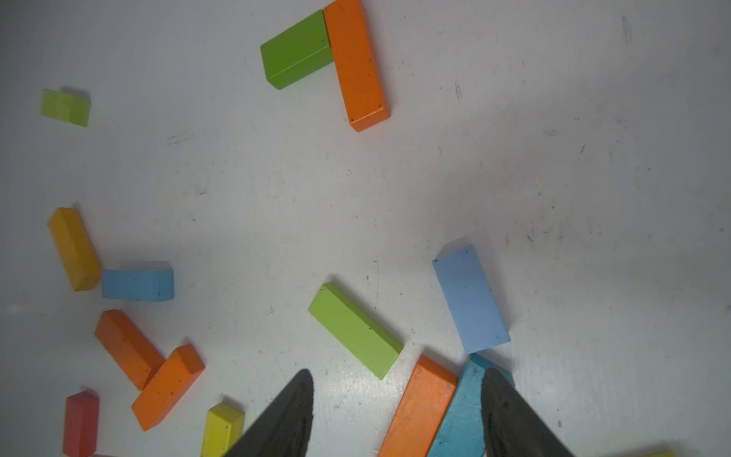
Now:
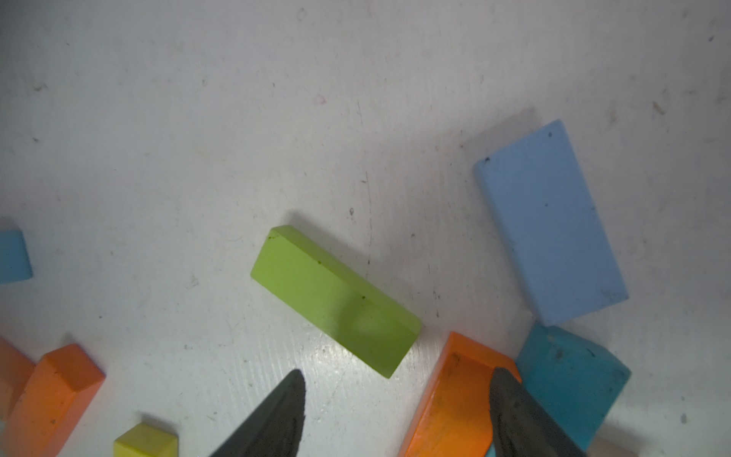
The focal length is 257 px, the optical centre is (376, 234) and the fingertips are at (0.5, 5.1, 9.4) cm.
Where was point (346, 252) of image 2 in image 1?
[362, 300]
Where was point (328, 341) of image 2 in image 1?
[348, 354]
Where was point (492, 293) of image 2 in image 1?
[444, 332]
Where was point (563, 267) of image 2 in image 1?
[474, 320]
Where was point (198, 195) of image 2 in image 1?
[281, 259]
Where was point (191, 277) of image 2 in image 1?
[270, 307]
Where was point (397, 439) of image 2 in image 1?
[385, 424]
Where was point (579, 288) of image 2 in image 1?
[483, 333]
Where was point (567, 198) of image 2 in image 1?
[476, 284]
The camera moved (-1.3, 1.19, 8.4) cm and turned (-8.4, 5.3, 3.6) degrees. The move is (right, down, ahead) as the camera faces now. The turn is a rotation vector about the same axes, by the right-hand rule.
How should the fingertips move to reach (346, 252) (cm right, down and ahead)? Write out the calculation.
In image 1: (362, 300)
Lens distortion: small, but non-square pixels can throw off triangulation
Depth ≈ 11.4 cm
Right of the camera = (x - centre x) · depth / focal length = (346 - 376) · 11.4 / 257 = -1.3 cm
Down from the camera = (y - centre y) · depth / focal length = (252 - 234) · 11.4 / 257 = 0.8 cm
From the fingertips = (right, down, depth) - fingertips = (-1.3, 0.8, 11.4) - (0.5, 5.1, 9.4) = (-1.8, -4.3, 2.0) cm
If I closed now, would that point be between the fingertips? no
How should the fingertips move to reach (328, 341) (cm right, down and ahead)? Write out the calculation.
In image 1: (348, 354)
Lens distortion: small, but non-square pixels can throw off triangulation
Depth ≈ 12.2 cm
Right of the camera ≈ -2.3 cm
Down from the camera ≈ 4.7 cm
From the fingertips = (right, down, depth) - fingertips = (-2.3, 4.7, 12.2) - (0.5, 5.1, 9.4) = (-2.8, -0.4, 2.8) cm
If I closed now, would that point be between the fingertips? no
